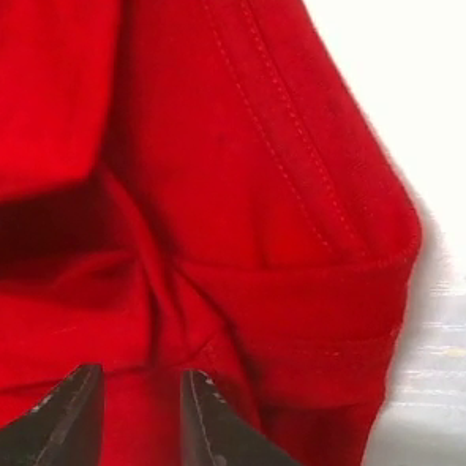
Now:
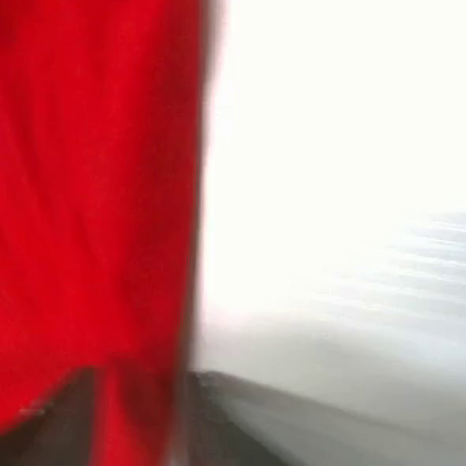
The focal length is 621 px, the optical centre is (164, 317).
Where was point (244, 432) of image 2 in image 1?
on the gripper
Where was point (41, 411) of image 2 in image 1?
on the gripper
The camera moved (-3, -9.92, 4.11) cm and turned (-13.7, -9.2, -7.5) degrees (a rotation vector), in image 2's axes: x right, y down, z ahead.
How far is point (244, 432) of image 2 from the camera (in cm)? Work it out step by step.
Match in image 1: it moves with the camera, so can't triangulate
Depth ≈ 10.3 cm
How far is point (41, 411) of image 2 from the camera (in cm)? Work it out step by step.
Match in image 1: it moves with the camera, so can't triangulate
Depth ≈ 11.4 cm
